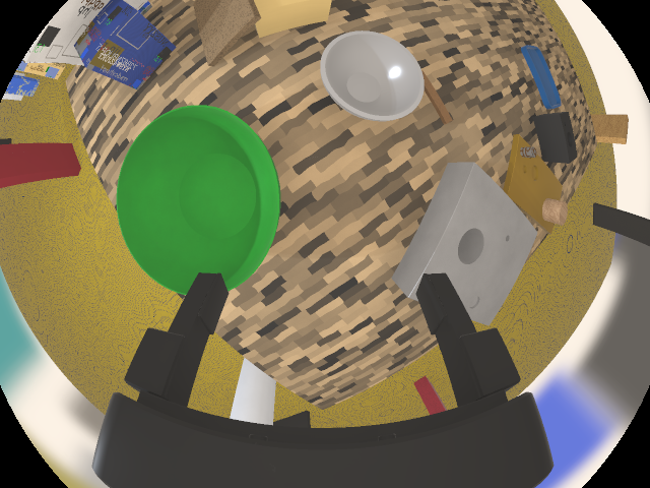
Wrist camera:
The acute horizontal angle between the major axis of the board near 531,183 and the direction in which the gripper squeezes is 17 deg.
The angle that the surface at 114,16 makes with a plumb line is 90 deg.
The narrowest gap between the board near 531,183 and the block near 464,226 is 1.6 cm.
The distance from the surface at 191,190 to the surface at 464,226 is 25.5 cm.
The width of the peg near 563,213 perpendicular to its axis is 3.6 cm.
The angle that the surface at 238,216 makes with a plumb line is 90 deg.
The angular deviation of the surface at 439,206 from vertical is 0 deg.
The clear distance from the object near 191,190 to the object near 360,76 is 6.2 cm.
